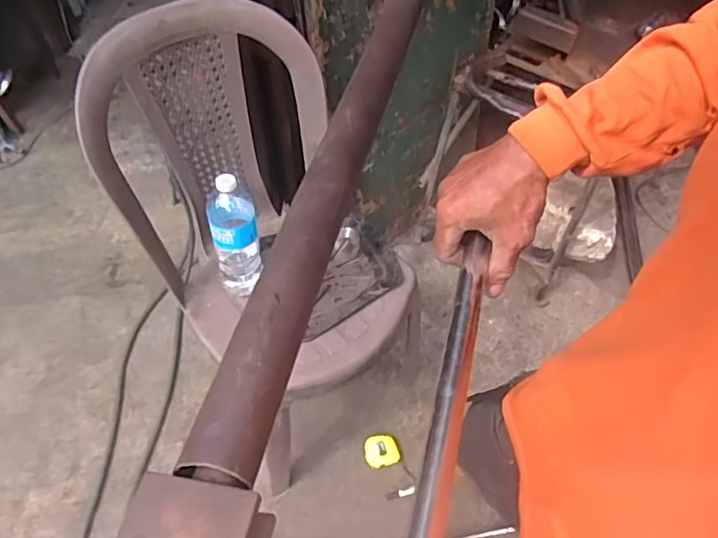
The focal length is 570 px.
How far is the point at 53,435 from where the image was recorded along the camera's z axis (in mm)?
1341

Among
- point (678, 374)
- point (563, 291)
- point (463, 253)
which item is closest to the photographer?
point (678, 374)

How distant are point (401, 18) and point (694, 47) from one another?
16.44 inches

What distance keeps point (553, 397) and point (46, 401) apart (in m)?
1.310

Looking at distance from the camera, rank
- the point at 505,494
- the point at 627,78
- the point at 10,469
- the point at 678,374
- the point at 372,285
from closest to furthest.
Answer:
1. the point at 678,374
2. the point at 627,78
3. the point at 505,494
4. the point at 372,285
5. the point at 10,469

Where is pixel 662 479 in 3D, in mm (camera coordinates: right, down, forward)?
(164, 114, 306)

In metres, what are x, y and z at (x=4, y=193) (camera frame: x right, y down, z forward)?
(-1.131, -0.243, 1.866)

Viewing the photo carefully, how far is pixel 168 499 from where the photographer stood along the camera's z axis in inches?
12.46

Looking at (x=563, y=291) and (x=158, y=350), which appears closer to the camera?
(x=158, y=350)

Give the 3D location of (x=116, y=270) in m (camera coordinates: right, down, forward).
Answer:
(-0.702, 0.003, 1.685)

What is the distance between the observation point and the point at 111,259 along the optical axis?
5.598 ft

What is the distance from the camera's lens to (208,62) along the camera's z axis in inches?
37.54

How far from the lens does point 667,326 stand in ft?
0.913

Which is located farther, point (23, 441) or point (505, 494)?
point (23, 441)

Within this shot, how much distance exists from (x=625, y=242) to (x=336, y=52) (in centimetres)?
104.7

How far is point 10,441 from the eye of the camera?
1.321 metres

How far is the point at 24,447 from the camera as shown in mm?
1315

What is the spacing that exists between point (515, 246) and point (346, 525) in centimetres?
98.3

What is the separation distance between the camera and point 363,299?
3.437 feet

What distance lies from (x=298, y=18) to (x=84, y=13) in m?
1.658

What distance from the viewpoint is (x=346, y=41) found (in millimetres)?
1206

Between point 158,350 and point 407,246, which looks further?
point 407,246

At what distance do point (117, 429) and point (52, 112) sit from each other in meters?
1.299
